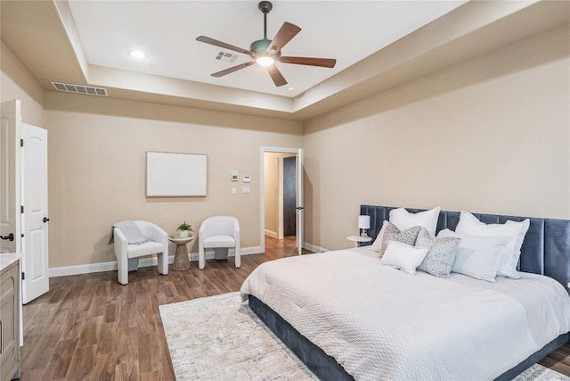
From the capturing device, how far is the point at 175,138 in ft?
17.2

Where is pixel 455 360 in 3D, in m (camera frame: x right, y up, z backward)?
(0.93, -0.93, -1.60)

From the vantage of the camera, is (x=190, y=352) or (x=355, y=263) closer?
(x=190, y=352)

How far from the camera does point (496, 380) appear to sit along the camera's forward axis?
1.90 m

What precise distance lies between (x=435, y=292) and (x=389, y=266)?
72 centimetres

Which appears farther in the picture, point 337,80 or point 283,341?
point 337,80

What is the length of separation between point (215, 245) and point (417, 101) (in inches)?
146

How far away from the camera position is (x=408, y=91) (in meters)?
4.07

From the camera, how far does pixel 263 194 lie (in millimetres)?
6062

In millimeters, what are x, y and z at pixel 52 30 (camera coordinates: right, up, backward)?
(-2173, 1488, -2740)

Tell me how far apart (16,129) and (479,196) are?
4736 mm

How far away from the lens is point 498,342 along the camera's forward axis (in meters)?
1.85

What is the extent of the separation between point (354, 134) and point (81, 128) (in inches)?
173

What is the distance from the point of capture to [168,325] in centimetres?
290

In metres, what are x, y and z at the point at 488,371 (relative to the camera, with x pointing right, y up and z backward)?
(1.21, -1.07, -1.74)

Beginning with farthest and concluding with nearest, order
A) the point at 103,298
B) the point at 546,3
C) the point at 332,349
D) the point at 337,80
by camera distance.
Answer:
1. the point at 337,80
2. the point at 103,298
3. the point at 546,3
4. the point at 332,349

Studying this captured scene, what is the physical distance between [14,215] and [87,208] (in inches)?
78.4

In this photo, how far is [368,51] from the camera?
373 centimetres

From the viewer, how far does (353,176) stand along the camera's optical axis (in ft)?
16.6

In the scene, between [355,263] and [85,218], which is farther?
[85,218]

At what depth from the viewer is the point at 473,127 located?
3318 millimetres

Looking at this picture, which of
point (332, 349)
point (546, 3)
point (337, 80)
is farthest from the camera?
point (337, 80)

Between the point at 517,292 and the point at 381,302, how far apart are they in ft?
3.73
